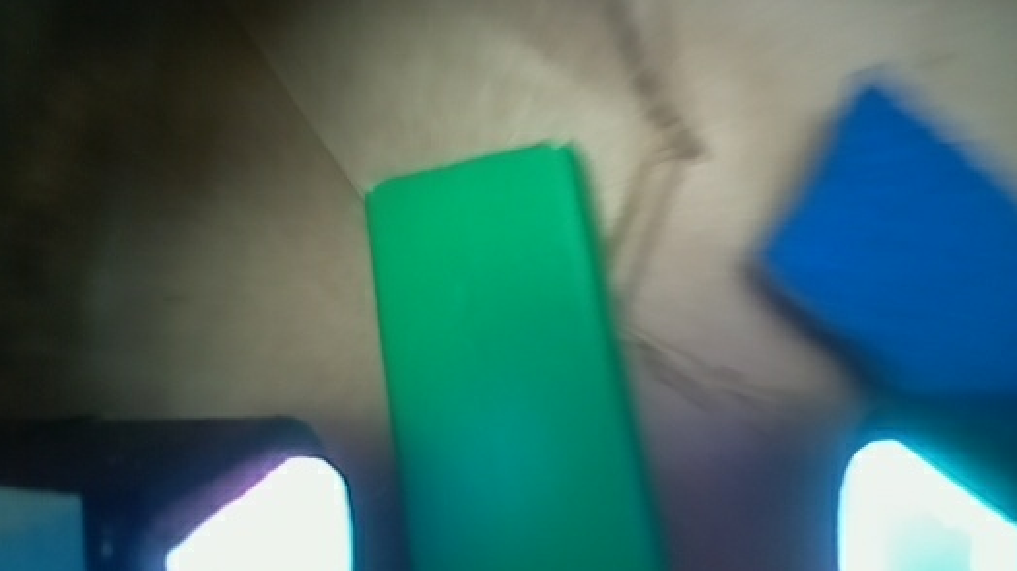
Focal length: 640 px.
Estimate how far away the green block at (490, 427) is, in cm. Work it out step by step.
True size ≈ 2.9 cm
Opposite edges: (395, 444), (630, 404)
Size in the image = √((630 - 395)² + (444 - 404)²) = 238 px
Distance from the camera = focal length × true size / size in the image = 640 × 2.9 / 238 = 7.8 cm
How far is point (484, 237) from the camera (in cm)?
8.0
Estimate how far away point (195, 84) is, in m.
0.102
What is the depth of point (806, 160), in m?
0.094
